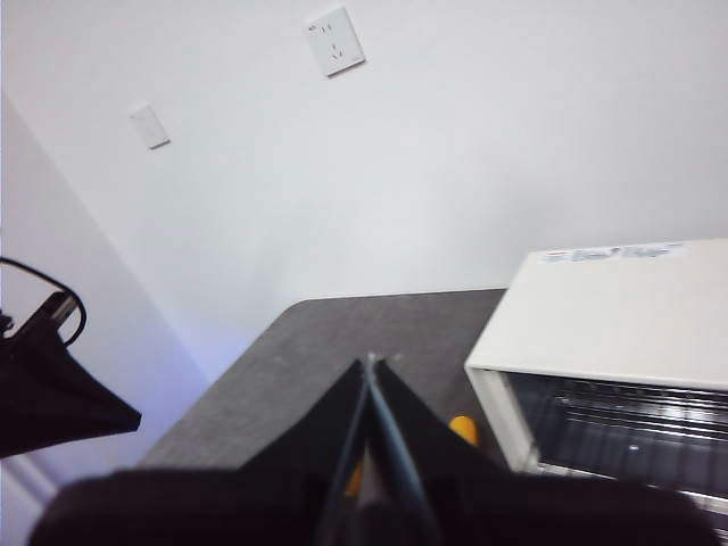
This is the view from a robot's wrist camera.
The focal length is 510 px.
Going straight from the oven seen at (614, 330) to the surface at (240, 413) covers 27.4 inches.
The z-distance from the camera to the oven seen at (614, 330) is 18.2 inches.
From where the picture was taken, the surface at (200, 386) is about 68.1 inches away.
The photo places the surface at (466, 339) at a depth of 34.6 inches.
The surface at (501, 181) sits 33.6 inches from the camera.
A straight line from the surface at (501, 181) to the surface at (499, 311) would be 14.2 inches long.
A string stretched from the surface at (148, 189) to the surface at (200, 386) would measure 28.7 inches.
